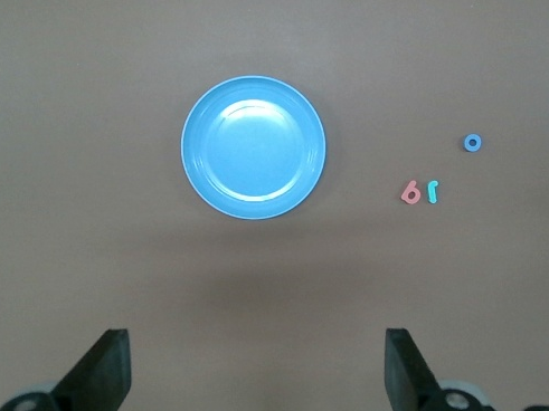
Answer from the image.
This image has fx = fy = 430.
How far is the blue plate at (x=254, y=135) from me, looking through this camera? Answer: 61.1 cm from the camera.
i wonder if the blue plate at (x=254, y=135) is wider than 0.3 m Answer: No.
